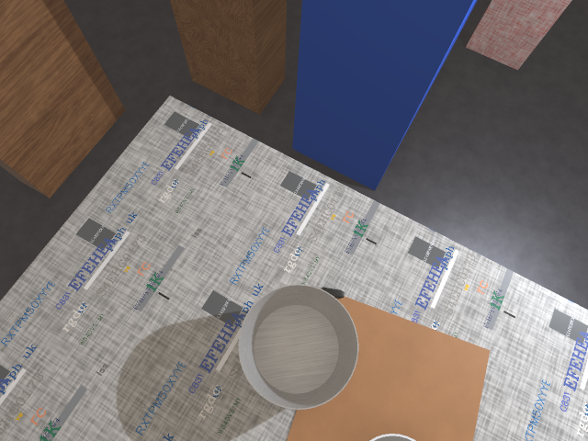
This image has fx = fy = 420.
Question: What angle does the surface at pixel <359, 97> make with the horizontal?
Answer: about 90 degrees

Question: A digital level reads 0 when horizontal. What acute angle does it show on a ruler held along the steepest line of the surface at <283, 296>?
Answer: about 78 degrees

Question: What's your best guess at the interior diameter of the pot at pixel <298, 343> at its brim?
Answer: about 17.4 cm

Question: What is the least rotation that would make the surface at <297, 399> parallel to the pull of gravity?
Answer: about 16 degrees

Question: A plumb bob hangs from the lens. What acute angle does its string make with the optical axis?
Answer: about 21 degrees

